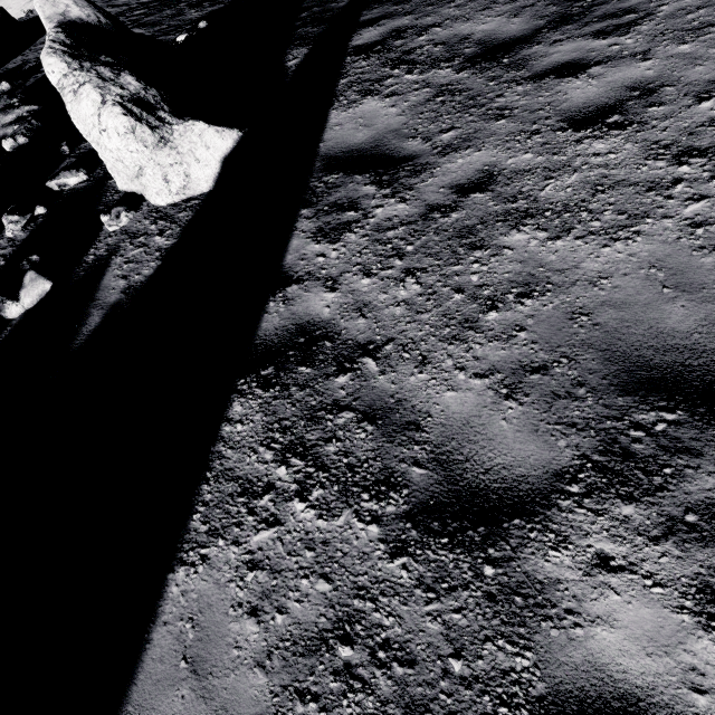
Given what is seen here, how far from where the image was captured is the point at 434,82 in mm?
4902

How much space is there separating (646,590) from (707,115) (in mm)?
4012

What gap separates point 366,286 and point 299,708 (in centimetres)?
310

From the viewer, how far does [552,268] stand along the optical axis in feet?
9.77

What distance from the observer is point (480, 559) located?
7.23ft

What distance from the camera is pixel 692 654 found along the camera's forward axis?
5.82 ft

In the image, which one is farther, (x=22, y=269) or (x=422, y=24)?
(x=422, y=24)

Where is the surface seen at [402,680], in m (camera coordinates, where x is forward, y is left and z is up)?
(2.02, -0.26, -1.83)

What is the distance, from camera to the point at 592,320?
2.68 metres

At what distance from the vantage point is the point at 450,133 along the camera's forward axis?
13.8 ft

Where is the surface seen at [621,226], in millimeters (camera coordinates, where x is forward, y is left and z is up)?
(2969, -2194, 1090)

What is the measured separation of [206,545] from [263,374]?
141 cm

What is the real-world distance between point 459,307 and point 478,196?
1357 millimetres

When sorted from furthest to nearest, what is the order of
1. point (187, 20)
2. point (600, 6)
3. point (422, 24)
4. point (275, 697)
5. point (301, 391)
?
point (187, 20)
point (422, 24)
point (600, 6)
point (301, 391)
point (275, 697)

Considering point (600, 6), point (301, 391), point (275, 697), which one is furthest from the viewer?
point (600, 6)

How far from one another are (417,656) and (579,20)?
23.1 feet

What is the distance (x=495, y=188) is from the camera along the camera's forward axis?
11.8 ft

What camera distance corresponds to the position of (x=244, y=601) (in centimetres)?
240

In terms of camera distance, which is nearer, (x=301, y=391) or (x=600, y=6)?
(x=301, y=391)

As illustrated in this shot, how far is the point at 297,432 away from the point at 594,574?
2113 mm

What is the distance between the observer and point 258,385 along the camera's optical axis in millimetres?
3219

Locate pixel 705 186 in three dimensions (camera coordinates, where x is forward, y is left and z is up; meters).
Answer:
(2.91, -2.83, 1.40)

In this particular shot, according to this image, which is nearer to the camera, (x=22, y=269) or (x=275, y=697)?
(x=275, y=697)
